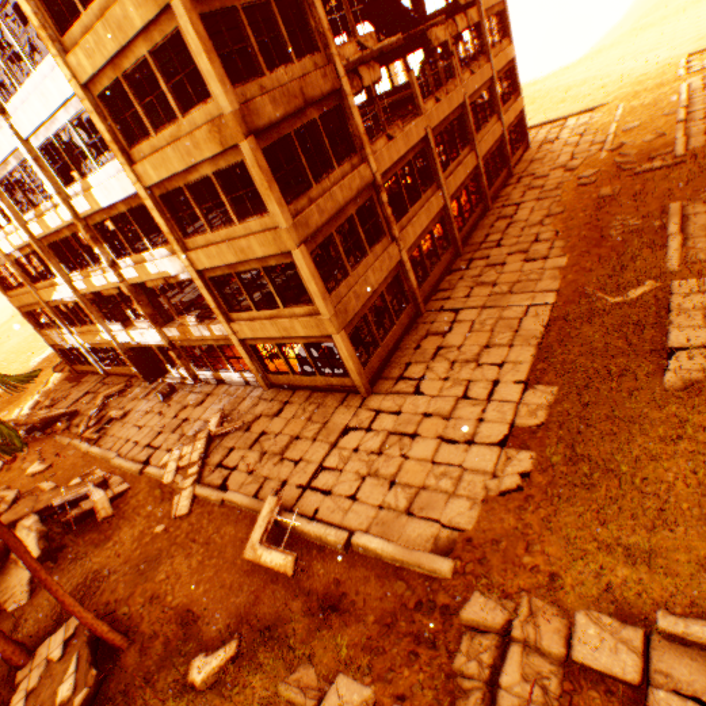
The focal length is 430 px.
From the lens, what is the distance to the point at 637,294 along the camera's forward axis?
13.8 meters

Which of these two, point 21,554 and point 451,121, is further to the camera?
point 451,121

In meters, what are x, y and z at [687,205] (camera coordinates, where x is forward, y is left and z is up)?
(16.97, -12.31, 5.43)

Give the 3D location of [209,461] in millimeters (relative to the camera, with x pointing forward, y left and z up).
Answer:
(15340, 5249, -3953)

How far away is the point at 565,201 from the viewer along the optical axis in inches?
852

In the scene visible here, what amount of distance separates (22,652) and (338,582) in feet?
27.6

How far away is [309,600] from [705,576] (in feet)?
24.5

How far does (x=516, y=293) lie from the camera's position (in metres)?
16.9

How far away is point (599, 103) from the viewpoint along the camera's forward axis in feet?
110

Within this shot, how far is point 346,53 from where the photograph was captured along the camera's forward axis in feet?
46.7

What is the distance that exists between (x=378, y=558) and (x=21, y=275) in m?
24.7

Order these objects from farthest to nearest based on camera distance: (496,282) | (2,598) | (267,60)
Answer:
(267,60)
(496,282)
(2,598)

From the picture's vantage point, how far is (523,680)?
21.9 feet

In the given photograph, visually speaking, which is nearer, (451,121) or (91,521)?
(91,521)

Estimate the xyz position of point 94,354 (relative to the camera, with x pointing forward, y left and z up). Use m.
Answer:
(25.92, 16.08, -0.12)

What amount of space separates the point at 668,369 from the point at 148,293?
18.7 metres

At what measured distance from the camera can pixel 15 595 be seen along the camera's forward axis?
12659 millimetres

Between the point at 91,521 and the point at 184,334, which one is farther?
the point at 184,334

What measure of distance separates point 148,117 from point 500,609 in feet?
47.5

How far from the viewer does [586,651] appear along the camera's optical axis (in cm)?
664

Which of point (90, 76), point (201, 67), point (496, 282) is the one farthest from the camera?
point (496, 282)

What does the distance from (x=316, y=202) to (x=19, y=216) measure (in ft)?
50.5

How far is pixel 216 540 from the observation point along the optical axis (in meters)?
12.3
